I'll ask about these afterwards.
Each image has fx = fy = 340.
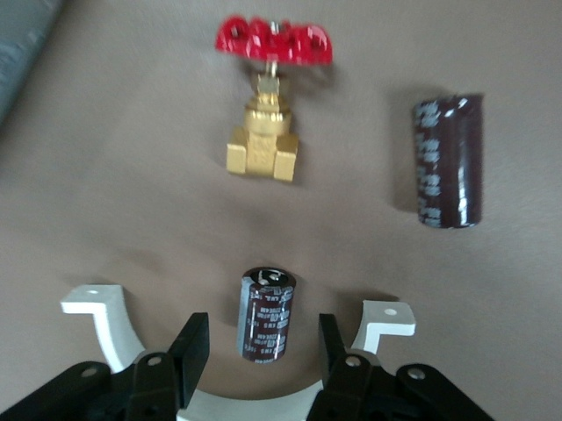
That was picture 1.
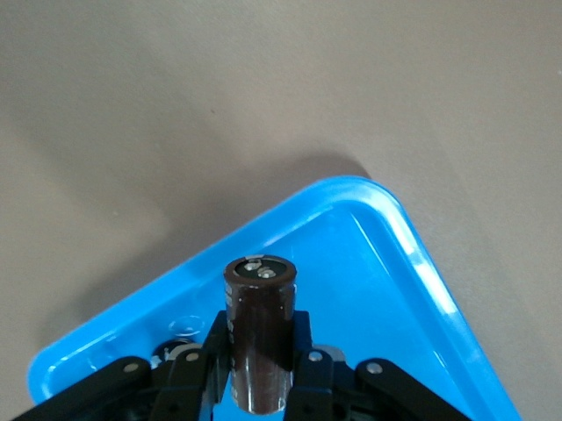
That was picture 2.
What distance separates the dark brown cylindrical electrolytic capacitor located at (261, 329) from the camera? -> 13.4 cm.
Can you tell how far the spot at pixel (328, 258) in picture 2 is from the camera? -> 21.8 cm.
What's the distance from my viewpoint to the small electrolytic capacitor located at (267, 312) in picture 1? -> 18.2 cm.
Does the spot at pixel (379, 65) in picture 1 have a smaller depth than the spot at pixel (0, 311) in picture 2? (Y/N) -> Y.
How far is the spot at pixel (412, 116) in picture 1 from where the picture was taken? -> 17.9 cm.
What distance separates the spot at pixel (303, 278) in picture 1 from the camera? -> 20.6 cm.
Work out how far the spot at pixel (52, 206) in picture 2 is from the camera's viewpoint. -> 21.5 cm.
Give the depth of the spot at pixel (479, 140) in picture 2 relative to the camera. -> 19.8 cm.
